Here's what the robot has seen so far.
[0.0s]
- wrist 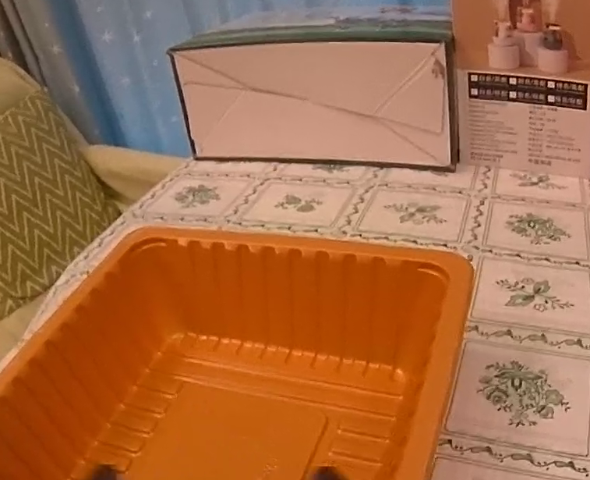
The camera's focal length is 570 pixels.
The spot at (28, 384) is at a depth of 26.9 cm.
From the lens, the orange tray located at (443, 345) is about 24.8 cm away.
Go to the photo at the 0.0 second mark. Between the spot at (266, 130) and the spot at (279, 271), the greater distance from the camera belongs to the spot at (266, 130).
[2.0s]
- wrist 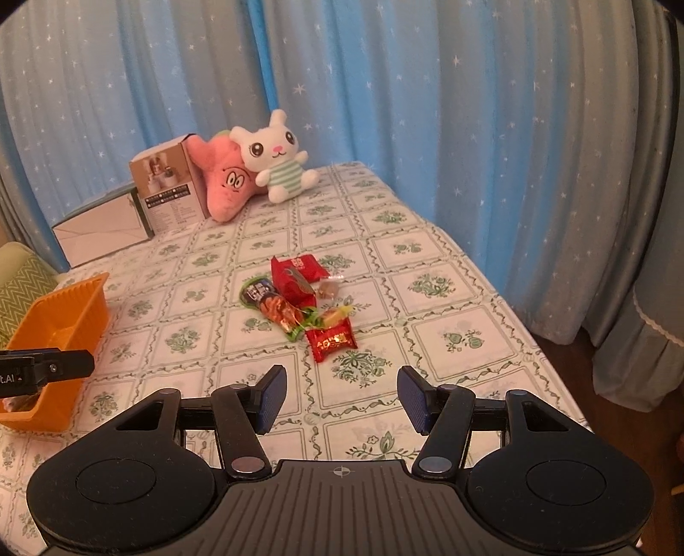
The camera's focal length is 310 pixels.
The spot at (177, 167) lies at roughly 55.6 cm from the camera.
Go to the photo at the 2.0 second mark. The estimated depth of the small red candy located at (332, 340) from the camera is 30.1 cm.
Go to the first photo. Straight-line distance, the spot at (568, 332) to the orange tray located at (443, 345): 13.2 cm.
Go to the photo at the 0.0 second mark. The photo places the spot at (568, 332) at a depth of 32.9 cm.
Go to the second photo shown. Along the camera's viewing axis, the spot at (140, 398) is 28.8 cm out.
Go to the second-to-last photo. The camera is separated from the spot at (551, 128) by 48.8 cm.
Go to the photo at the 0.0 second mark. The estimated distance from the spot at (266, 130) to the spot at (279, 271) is 27.0 cm.
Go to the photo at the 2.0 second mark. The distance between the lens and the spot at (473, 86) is 62.5 cm.
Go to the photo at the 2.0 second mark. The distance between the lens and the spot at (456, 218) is 89.1 cm.
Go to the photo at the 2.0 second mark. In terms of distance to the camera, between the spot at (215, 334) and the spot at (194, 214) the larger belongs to the spot at (194, 214).
